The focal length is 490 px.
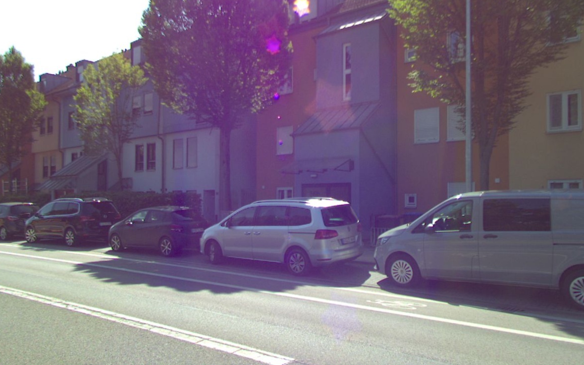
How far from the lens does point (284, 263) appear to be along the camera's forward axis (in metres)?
11.7

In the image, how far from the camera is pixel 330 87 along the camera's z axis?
19625 millimetres

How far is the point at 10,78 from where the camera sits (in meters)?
30.6

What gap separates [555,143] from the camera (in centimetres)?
1566

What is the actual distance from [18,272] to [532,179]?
48.5 ft

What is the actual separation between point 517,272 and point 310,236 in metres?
4.31

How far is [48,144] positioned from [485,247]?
109 feet

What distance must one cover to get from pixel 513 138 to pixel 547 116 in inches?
46.6

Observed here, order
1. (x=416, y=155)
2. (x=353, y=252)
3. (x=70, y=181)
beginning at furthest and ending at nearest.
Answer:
(x=70, y=181)
(x=416, y=155)
(x=353, y=252)

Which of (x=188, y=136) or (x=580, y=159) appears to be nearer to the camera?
(x=580, y=159)

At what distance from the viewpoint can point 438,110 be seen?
18101 millimetres

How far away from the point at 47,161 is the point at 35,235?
17.8m

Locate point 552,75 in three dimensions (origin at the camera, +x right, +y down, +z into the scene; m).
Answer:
(8.18, -3.28, 15.80)

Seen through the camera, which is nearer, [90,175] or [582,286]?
[582,286]

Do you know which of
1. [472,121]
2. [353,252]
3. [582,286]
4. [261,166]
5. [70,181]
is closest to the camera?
[582,286]

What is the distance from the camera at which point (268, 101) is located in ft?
64.0

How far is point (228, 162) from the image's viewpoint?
66.6 ft

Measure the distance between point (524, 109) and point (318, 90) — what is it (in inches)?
371

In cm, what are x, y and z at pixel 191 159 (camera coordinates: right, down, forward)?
(-517, -115, 2537)

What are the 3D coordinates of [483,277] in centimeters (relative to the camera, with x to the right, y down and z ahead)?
(346, 166, 902)

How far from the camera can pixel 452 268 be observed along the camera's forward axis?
30.6ft

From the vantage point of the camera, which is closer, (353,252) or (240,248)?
(353,252)

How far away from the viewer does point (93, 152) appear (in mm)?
23786
